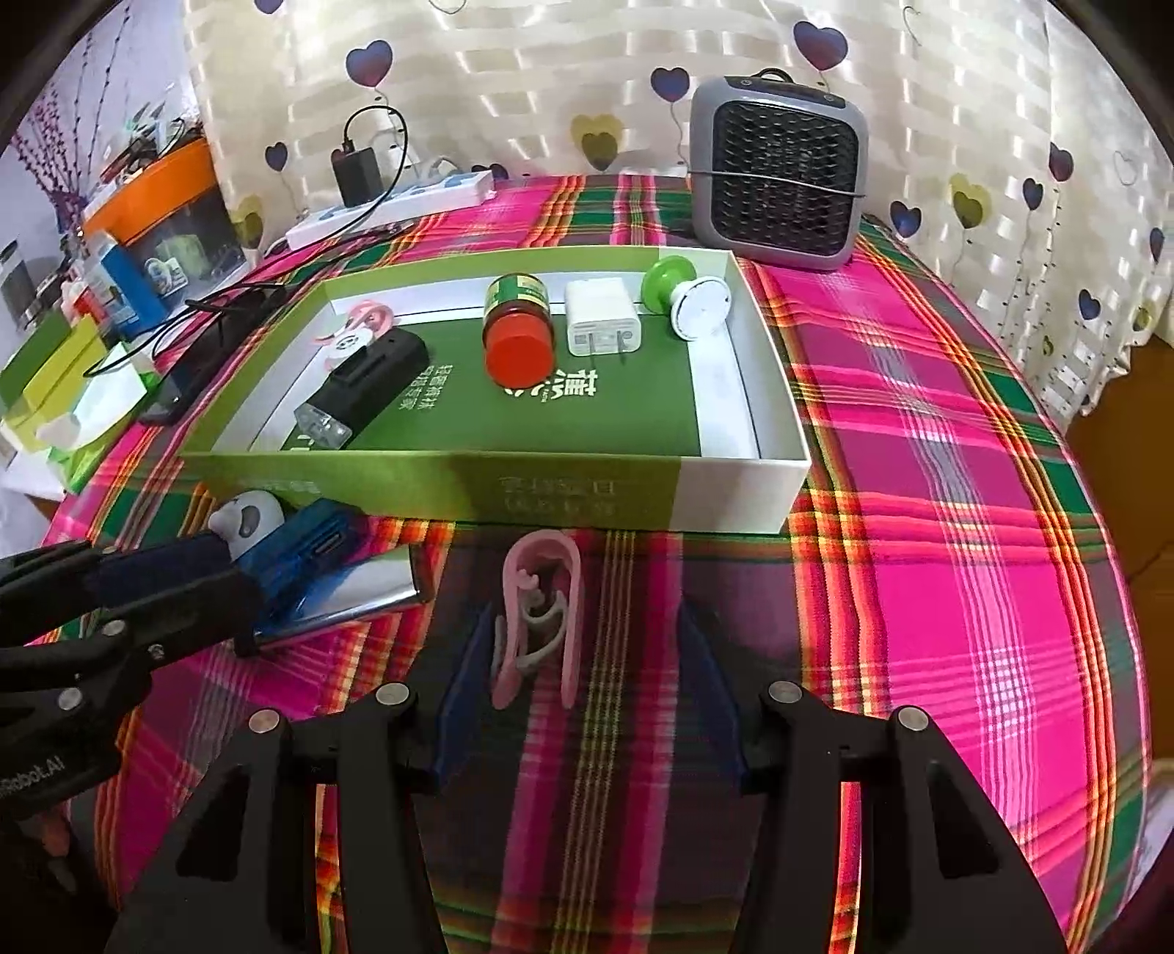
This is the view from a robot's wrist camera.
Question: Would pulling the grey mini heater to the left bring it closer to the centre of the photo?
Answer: Yes.

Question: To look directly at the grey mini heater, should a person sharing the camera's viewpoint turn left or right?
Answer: Right.

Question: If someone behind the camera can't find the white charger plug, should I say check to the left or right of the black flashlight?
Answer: Right.

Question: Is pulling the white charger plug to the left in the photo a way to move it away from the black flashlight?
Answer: No.

